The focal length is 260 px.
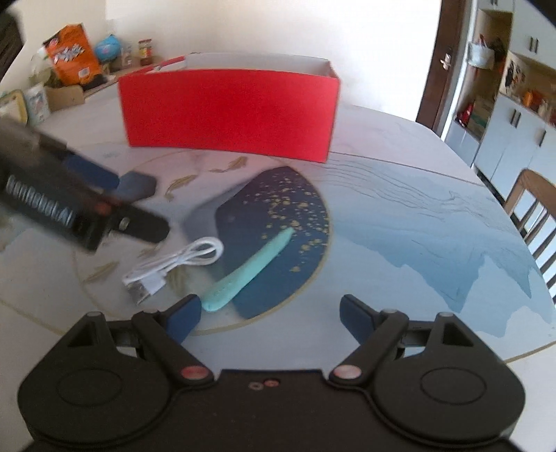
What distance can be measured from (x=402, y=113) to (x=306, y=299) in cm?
127.6

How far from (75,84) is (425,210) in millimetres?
977

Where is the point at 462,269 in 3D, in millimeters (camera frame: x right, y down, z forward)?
(179, 31, 194)

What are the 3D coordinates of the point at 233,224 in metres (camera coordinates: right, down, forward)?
(-0.033, -0.011, 0.215)

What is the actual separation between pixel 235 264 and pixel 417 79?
1.285m

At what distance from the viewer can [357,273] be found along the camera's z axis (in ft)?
0.611

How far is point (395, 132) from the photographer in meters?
0.428

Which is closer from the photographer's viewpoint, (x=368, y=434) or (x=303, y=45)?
(x=368, y=434)

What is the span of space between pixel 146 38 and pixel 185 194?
4.043ft

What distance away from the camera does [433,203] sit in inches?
10.41

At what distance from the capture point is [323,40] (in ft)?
2.873

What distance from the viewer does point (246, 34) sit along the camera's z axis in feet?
2.883

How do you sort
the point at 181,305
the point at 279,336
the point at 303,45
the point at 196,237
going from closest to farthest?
the point at 181,305
the point at 279,336
the point at 196,237
the point at 303,45

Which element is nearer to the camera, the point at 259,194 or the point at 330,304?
the point at 330,304

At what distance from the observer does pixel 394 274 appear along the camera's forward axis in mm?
188

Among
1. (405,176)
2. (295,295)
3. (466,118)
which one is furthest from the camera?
(466,118)

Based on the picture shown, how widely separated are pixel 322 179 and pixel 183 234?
15.9 centimetres

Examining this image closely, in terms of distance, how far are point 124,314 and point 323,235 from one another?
0.165 meters

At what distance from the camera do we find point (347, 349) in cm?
14.4

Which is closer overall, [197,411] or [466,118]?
[197,411]

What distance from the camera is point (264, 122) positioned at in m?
0.271

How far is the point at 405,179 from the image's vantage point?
296 mm

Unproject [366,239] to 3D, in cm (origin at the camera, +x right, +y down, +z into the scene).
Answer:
(8.1, 0.2, 21.3)
